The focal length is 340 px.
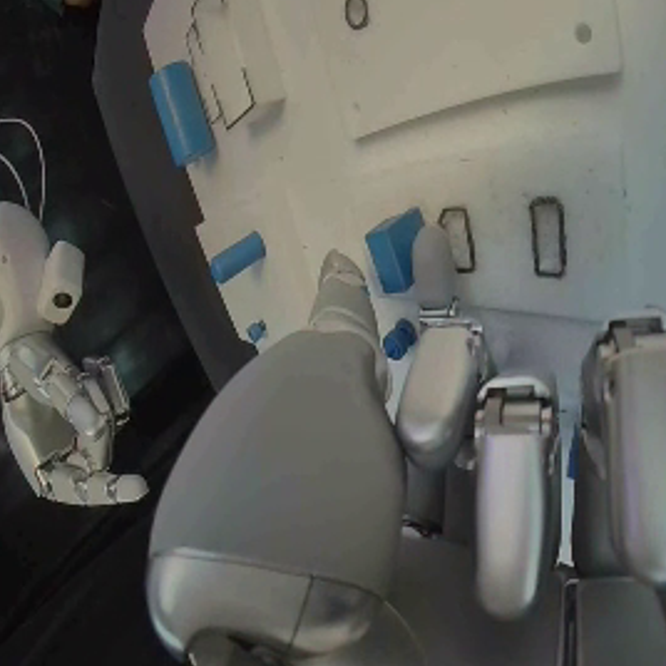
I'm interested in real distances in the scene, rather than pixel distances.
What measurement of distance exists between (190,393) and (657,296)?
4.435 ft

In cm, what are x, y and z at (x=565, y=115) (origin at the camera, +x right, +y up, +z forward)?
(7.3, 5.8, 8.4)

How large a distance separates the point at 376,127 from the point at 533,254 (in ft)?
0.25

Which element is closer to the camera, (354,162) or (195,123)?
(354,162)

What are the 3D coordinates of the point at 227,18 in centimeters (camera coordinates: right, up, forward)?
(-6.2, 13.5, 15.2)

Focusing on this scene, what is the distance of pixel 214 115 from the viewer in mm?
209

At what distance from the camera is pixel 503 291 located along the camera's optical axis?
12.3 cm

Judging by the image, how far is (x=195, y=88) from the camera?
219 mm

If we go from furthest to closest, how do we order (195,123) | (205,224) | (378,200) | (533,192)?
(205,224) > (195,123) > (378,200) > (533,192)

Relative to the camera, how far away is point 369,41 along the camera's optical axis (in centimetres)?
11.8

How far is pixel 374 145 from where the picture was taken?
0.14m

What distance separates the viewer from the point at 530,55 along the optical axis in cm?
7.9

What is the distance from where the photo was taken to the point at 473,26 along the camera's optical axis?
88 mm

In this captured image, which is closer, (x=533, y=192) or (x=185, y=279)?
(x=533, y=192)

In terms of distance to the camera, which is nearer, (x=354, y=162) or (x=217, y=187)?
(x=354, y=162)

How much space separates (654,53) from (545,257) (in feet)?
0.22

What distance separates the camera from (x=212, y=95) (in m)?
0.20

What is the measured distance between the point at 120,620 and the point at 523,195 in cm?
100.7

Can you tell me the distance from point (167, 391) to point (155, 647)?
76.1cm

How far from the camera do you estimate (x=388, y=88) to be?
0.12 m

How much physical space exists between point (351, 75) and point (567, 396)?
0.482ft

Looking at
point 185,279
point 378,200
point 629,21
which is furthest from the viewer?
point 185,279

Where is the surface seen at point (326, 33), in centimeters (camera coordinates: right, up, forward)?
(-0.6, 10.6, 13.0)
